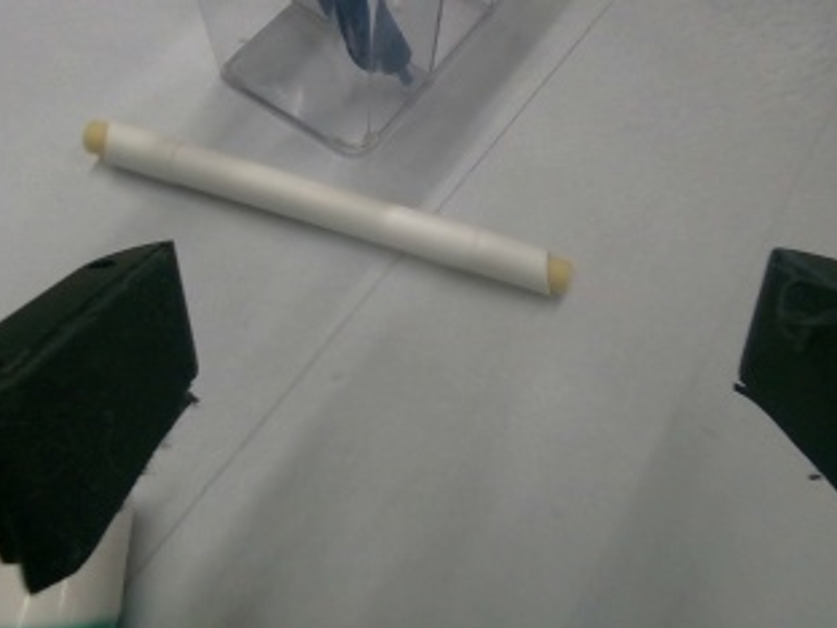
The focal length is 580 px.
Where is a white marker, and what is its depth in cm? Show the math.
Pixel: (438, 240)
Opposite edges: (84, 134), (569, 279)
Span in the image = sqrt((569 - 84)**2 + (279 - 134)**2) = 506 px
True span ~ 14.7 cm
Distance from the camera = focal length * true span / span in the image = 580 * 14.7 / 506 = 16.8 cm
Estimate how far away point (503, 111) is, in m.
0.199
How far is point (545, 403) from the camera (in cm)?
16.2
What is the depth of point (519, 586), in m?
0.144
